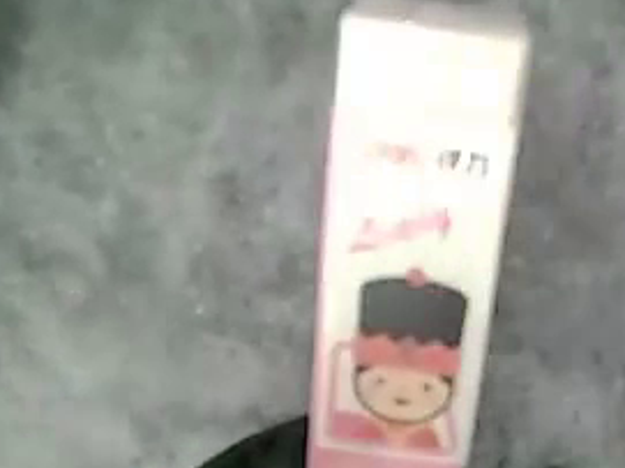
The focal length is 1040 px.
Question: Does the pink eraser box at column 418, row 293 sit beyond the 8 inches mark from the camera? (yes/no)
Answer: No

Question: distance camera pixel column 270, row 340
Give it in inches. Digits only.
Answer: 5.1

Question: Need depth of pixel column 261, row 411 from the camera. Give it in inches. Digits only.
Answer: 5.2

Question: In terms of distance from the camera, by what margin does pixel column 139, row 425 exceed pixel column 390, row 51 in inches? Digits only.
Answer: 1.5

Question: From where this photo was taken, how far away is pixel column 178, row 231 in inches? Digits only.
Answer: 4.9

